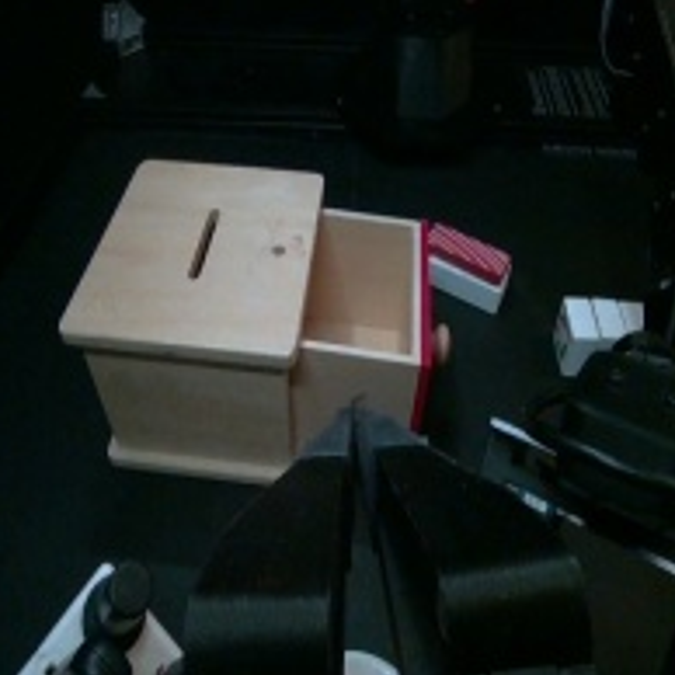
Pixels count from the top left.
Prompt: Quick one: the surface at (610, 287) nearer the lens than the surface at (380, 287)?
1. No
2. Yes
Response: 1.

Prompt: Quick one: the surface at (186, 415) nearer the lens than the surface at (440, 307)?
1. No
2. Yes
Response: 2.

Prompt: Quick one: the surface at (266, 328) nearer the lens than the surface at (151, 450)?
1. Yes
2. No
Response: 1.

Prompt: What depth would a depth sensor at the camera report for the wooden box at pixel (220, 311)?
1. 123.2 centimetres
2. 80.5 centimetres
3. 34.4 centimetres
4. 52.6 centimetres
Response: 3.

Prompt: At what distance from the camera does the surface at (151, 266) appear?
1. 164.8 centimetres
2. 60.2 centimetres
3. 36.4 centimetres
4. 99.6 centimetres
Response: 3.

